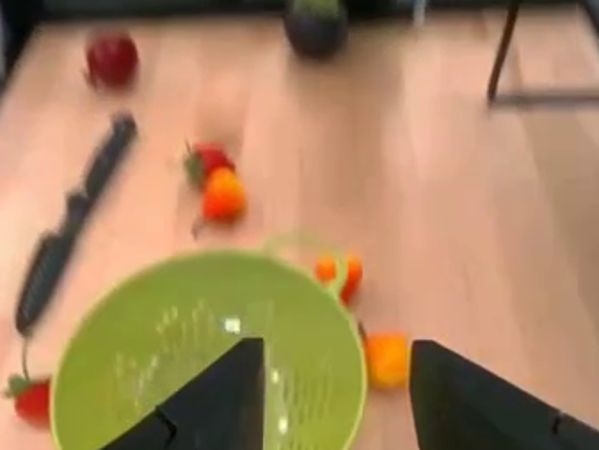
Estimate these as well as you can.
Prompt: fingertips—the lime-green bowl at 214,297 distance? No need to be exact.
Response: 0.23 m.

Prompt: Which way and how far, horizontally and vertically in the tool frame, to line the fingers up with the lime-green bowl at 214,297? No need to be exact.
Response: Left by 0.05 m, then down by 0.08 m.

